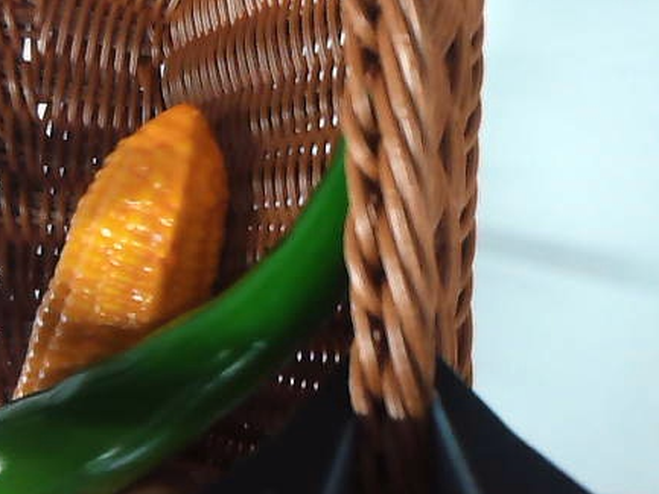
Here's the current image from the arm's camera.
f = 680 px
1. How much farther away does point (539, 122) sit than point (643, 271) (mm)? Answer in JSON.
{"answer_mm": 50}
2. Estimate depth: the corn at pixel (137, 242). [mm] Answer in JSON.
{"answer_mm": 199}
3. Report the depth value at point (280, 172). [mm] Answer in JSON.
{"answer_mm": 215}
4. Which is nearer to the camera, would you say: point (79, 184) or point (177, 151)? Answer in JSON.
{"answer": "point (177, 151)"}
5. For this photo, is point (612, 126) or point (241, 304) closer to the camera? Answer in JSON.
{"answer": "point (241, 304)"}
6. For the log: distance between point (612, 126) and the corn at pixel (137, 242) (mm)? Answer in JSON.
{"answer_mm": 209}
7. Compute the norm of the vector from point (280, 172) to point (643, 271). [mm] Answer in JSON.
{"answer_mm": 156}
